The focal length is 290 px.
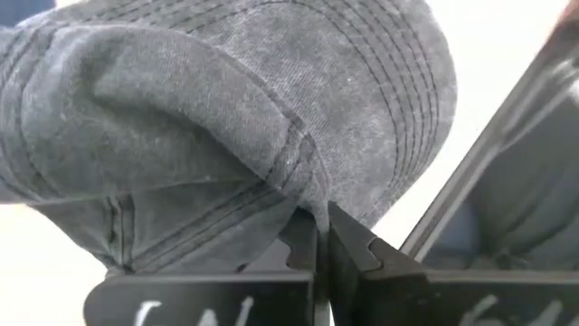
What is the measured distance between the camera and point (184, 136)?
99 millimetres

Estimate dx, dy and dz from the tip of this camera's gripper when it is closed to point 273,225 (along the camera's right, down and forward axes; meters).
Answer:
(-0.017, 0.003, -0.003)

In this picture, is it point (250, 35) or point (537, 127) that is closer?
point (250, 35)

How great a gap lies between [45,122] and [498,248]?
0.294 m

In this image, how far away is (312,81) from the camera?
4.12 inches

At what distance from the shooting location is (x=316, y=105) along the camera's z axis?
0.105 m

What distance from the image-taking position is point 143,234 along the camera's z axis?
0.109 meters

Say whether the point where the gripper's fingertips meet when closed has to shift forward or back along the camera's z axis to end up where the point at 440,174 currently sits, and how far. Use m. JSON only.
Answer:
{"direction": "forward", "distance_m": 0.107}

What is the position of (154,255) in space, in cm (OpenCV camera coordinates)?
(-5.2, 3.4, 10.9)

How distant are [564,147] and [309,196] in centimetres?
25.4

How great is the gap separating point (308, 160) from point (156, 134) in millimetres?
52

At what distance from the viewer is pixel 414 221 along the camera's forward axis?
213 millimetres

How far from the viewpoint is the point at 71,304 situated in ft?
0.535

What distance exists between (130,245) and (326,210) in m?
0.075

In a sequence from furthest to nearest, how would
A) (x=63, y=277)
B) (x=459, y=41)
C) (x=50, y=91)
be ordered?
1. (x=459, y=41)
2. (x=63, y=277)
3. (x=50, y=91)

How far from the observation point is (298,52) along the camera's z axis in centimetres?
10.3

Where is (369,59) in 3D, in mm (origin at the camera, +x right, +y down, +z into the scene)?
(30, -41, 112)

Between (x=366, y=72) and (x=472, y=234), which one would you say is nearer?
(x=366, y=72)

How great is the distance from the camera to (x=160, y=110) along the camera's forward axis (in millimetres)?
95

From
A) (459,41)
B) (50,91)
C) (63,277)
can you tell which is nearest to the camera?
(50,91)

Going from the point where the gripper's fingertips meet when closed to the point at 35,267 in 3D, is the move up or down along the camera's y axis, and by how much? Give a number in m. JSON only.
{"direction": "down", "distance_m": 0.036}

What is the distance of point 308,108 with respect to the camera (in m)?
0.103

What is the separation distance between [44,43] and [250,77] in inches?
2.70

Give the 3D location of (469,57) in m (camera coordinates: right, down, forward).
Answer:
(0.131, -0.080, 0.215)

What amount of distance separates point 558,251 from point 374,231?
16.8 centimetres

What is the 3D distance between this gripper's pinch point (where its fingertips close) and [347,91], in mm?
48
